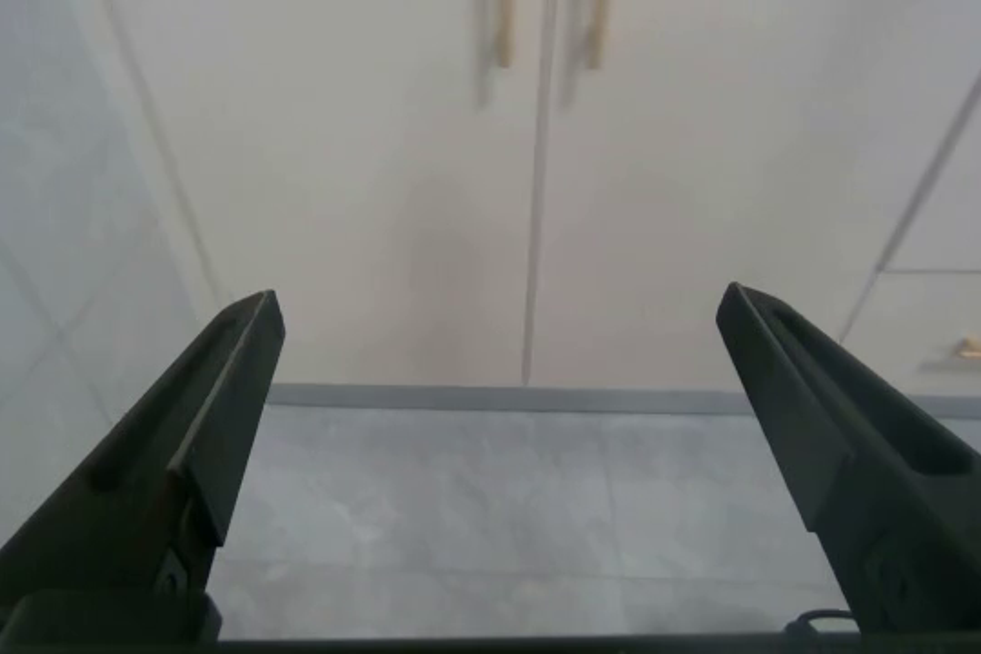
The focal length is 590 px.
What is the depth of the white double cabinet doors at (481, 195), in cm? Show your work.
True size: about 77.8 cm
Opposite edges: (186, 195), (911, 195)
Apparent size = 911 - 186 = 725 px
Distance = focal length * true size / apparent size = 590 * 77.8 / 725 = 63.3 cm
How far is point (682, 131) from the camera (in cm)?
57.3
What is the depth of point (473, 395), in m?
0.916
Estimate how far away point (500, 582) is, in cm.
74.0
